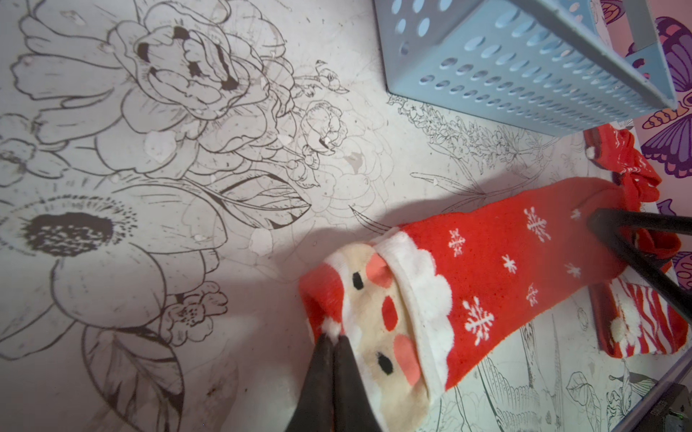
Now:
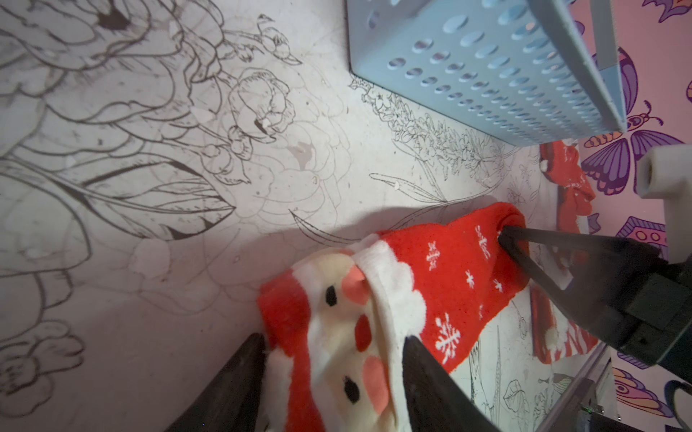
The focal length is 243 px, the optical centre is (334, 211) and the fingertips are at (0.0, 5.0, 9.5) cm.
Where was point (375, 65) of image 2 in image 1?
[408, 83]
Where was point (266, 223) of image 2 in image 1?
[333, 216]
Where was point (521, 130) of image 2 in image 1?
[556, 120]
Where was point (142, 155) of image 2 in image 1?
[251, 171]
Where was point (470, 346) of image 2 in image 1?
[509, 330]
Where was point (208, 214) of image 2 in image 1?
[293, 210]
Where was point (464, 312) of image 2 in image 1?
[501, 297]
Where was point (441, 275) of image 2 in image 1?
[468, 261]
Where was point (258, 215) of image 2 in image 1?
[327, 210]
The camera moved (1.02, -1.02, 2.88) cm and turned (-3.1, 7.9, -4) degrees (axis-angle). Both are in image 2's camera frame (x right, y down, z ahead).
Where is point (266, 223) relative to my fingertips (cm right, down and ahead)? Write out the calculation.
Same point in image 1: (333, 216)
Lens distortion: small
With the camera's turn undone = (333, 216) rotated by (3.1, -7.9, 4) degrees = (299, 202)
Shift in x = 299 - 266 = 33 px
Pixels from centre = 299 - 334 = -35 px
Depth = (focal length × move right - pixels from centre × move ahead) / shift = (243 × 1.02 - (-35) × 2.88) / 33 = (247.86 - (-100.8)) / 33 = 348.66 / 33 = 10.6 cm
Right of the camera = (x - centre x) × depth / focal length = (266 - 334) × 10.6 / 243 = -3.0 cm
Down from the camera = (y - centre y) × depth / focal length = (223 - 211) × 10.6 / 243 = 0.5 cm
Offset = (right, down, depth) - fingertips = (-3.0, 0.5, 10.6) - (0.0, 5.0, 9.5) = (-3.0, -4.5, 1.1) cm
Would closing now pinch that exact spot? no
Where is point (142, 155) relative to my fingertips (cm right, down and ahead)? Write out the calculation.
Same point in image 1: (251, 171)
Lens distortion: small
With the camera's turn undone = (251, 171) rotated by (3.1, -7.9, 4) degrees = (214, 147)
Shift in x = 214 - 142 = 72 px
Pixels from centre = 214 - 334 = -120 px
Depth = (focal length × move right - pixels from centre × move ahead) / shift = (243 × 1.02 - (-120) × 2.88) / 72 = (247.86 - (-345.6)) / 72 = 593.46 / 72 = 8.2 cm
Right of the camera = (x - centre x) × depth / focal length = (142 - 334) × 8.2 / 243 = -6.5 cm
Down from the camera = (y - centre y) × depth / focal length = (155 - 211) × 8.2 / 243 = -1.9 cm
Offset = (right, down, depth) - fingertips = (-6.5, -1.9, 8.2) - (0.0, 5.0, 9.5) = (-6.5, -6.9, -1.3) cm
Would closing now pinch that exact spot? no
